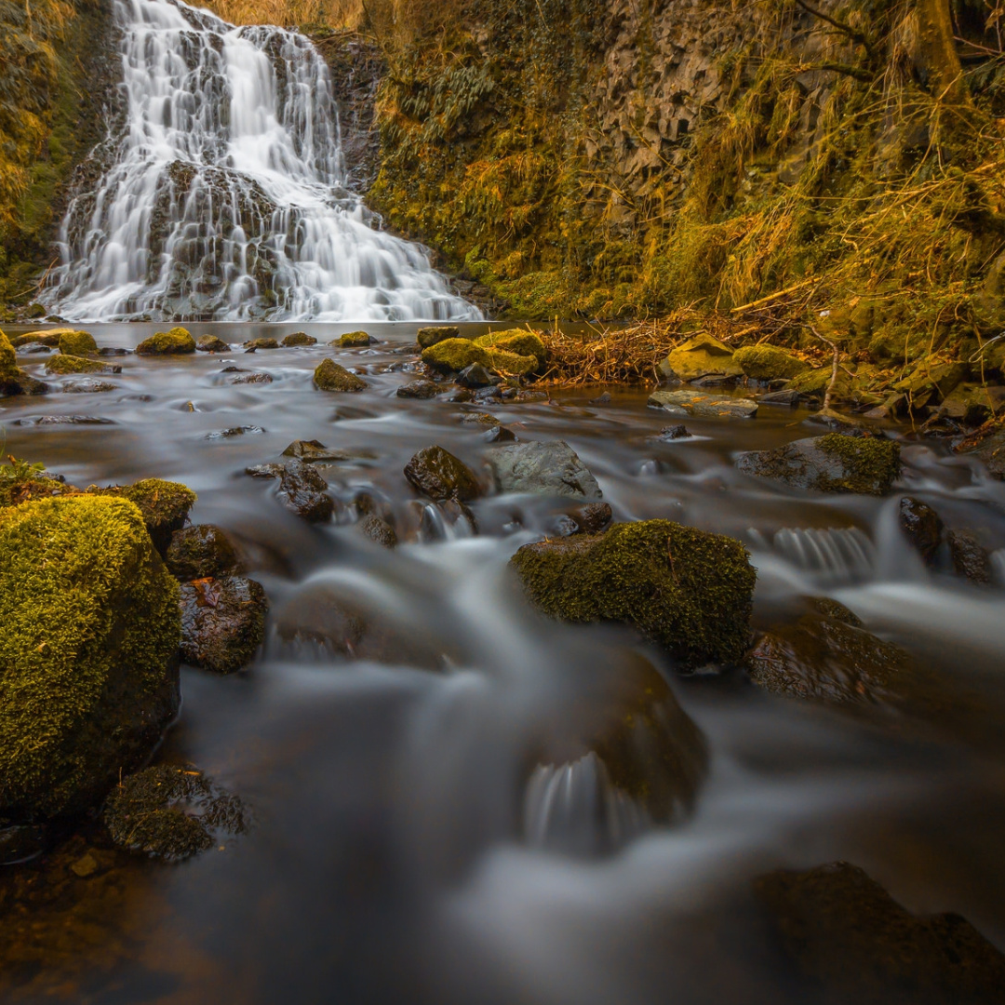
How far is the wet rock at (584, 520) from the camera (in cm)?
373.4
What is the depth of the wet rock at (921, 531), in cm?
357.6
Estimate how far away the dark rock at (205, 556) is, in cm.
293.6
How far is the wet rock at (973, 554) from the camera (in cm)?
345.7
